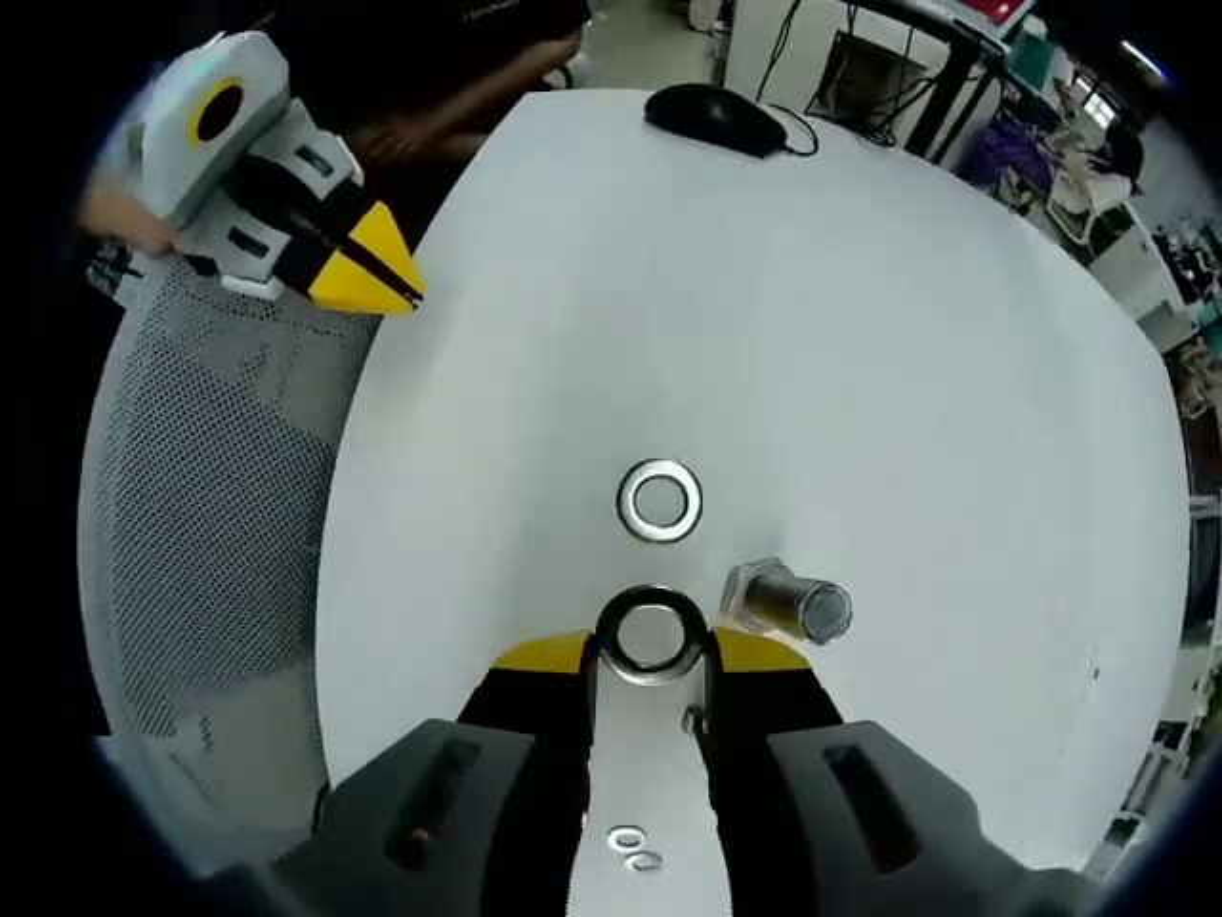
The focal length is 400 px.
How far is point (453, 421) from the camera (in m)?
0.18
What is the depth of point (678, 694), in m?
0.15
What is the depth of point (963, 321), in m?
0.20
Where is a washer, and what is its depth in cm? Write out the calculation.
Position in the image: (669, 469)
Endpoints: (617, 500), (701, 500)
Size in pixels = 701 - 617 = 84 px
Actual size ≈ 3.6 cm
Distance from the camera = focal length · actual size / size in pixels = 400 · 3.6 / 84 = 17.1 cm
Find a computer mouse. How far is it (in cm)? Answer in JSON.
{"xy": [715, 115], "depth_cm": 21.5}
